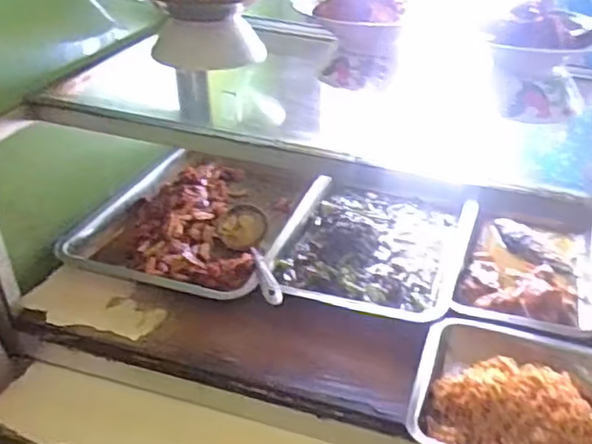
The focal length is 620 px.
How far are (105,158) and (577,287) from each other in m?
0.738

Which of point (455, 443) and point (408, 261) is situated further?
point (408, 261)

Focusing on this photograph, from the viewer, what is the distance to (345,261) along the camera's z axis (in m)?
0.870

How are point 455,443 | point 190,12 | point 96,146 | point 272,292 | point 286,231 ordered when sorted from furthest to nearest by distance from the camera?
point 96,146
point 286,231
point 190,12
point 272,292
point 455,443

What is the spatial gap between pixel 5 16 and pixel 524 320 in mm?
784

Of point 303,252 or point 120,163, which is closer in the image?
point 303,252

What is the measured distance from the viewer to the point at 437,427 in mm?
648

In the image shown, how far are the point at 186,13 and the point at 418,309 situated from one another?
19.38 inches

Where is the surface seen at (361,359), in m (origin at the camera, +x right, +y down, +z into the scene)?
(0.082, 0.164, 0.754)

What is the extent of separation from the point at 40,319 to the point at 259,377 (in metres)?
0.309

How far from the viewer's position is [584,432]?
0.592 m

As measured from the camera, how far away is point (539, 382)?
2.135ft

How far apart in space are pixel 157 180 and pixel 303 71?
305mm

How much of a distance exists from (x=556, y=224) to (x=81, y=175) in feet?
2.465

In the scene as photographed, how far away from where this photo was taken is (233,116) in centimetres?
111.2

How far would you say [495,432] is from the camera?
24.77 inches

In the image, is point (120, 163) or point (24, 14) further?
point (120, 163)

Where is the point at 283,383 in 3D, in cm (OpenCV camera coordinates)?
(-1.1, 18.3, 72.6)

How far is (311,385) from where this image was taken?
0.730 m

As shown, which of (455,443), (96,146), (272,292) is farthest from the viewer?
(96,146)

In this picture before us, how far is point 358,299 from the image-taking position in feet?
2.646

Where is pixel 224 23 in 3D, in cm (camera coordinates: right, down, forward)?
(-9.7, -27.8, 87.8)

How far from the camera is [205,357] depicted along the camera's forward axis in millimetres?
750
